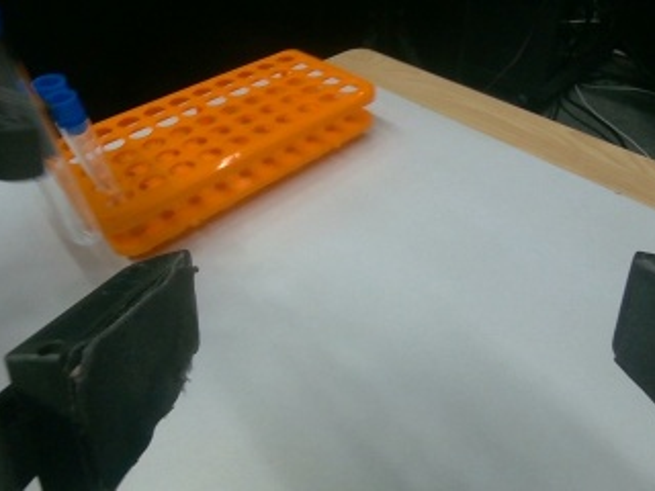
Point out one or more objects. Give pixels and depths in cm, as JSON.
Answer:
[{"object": "orange rack", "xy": [234, 131], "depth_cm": 34.2}]

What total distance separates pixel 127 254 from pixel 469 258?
0.751 feet

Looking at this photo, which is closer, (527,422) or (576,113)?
(527,422)

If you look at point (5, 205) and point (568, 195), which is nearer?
point (568, 195)

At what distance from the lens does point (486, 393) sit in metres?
0.228

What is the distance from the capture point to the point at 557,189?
335 millimetres

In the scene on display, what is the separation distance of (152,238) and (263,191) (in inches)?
3.75

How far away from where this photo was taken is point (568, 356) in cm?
23.7

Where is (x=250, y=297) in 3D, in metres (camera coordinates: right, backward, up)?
(-0.049, -0.290, -0.034)

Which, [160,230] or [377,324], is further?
[160,230]

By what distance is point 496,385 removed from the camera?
0.231 meters

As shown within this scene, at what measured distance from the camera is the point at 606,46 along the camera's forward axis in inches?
65.75

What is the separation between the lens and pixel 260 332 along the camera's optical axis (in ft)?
0.885

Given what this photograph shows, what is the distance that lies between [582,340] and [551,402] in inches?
1.80

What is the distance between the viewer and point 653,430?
0.205m

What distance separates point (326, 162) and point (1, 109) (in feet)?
0.808

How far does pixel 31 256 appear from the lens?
1.101ft

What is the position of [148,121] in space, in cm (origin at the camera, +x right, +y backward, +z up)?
(-14.1, -36.3, 9.8)
